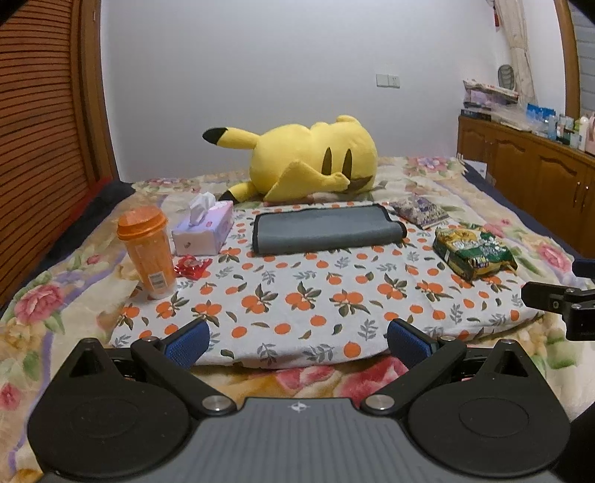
<question>Quick one: depth of the yellow plush at (309, 160)?</question>
<answer>around 728 mm</answer>
<question>Quick one: depth of the purple packet at (422, 212)?</question>
<answer>around 585 mm</answer>
<question>Quick one: depth of the red wrapper at (192, 266)?</question>
<answer>around 457 mm</answer>
<question>Quick one: depth of the orange-print cloth at (298, 297)?</question>
<answer>around 395 mm</answer>
<question>Quick one: depth of the green snack bag at (473, 253)?</question>
<answer>around 405 mm</answer>
